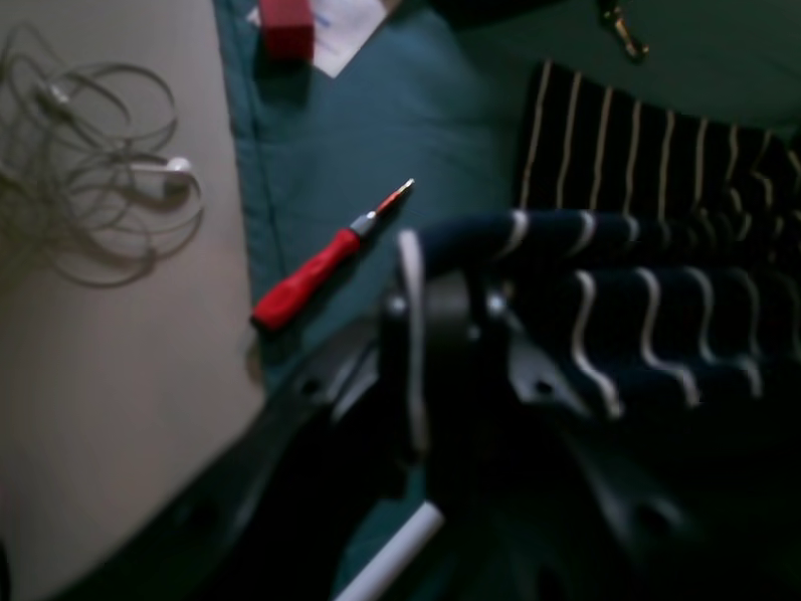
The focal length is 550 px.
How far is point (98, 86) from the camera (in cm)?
33.2
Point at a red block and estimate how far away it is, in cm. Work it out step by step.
Position in the image: (286, 19)
Edges: (259, 25), (314, 25)
Size in the image = 314 - 259 = 55 px
True size ≈ 3.4 cm
Depth = focal length · true size / size in the image = 550 · 3.4 / 55 = 34.0 cm
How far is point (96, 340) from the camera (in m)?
0.30
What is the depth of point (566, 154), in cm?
39.2
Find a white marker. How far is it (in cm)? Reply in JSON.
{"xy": [381, 577], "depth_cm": 29.4}
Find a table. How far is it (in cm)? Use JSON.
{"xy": [346, 135], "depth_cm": 36.3}
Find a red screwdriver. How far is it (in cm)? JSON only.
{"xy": [325, 259], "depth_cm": 32.6}
